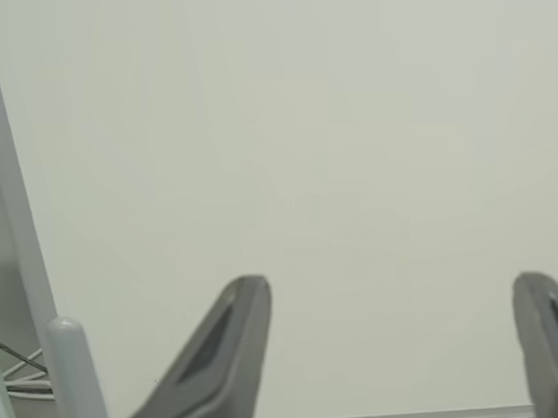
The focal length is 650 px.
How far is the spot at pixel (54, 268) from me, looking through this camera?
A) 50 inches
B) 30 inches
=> B) 30 inches
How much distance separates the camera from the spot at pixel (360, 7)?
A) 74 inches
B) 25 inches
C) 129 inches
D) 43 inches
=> B) 25 inches
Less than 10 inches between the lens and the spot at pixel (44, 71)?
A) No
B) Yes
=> A) No
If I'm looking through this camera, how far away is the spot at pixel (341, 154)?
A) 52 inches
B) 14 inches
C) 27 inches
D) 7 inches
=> C) 27 inches
